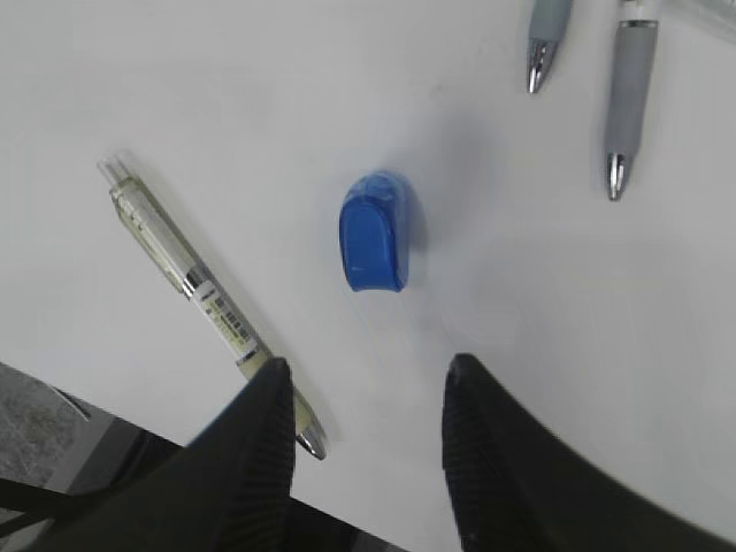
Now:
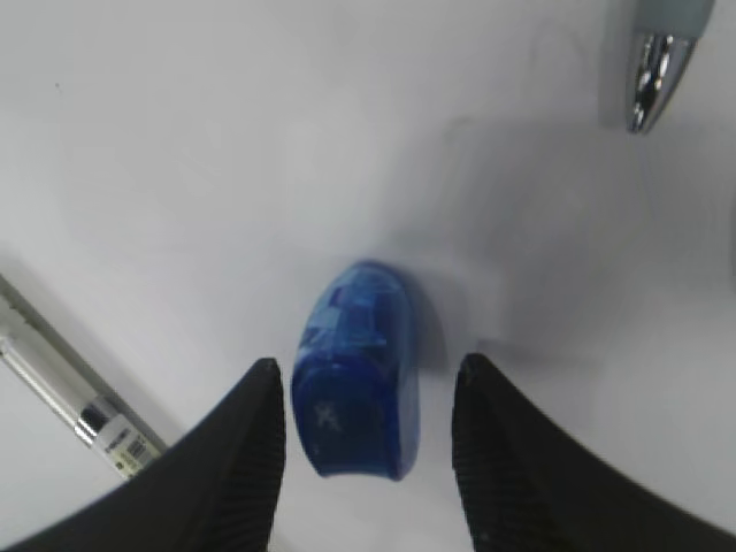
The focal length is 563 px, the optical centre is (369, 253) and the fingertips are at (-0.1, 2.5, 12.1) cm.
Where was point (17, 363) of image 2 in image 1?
[150, 239]
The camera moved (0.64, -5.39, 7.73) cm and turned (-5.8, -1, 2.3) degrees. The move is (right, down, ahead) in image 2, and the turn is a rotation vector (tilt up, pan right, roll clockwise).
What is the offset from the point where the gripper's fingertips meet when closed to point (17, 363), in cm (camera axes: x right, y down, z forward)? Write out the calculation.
In image 1: (150, 239)
Lens distortion: small
With the camera's turn undone = (150, 239) rotated by (5.8, 1, -2.3) degrees = (158, 191)
Parallax in y = 191 - 363 = -172 px
Pixels from centre = 191 - 253 = -62 px
Depth = (focal length · move down - pixels from centre · move ahead) / parallax = (563 · (-5.39) - (-62) · 7.73) / (-172) = (-3034.57 - (-479.26)) / (-172) = -2555.31 / (-172) = 14.9 cm
Right of the camera = (x - centre x) · depth / focal length = (17 - 369) · 14.9 / 563 = -9.3 cm
Down from the camera = (y - centre y) · depth / focal length = (363 - 253) · 14.9 / 563 = 2.9 cm
From the fingertips = (right, down, depth) - fingertips = (-9.3, 2.9, 14.9) - (-0.1, 2.5, 12.1) = (-9.2, 0.4, 2.8) cm
Between the fingers? no
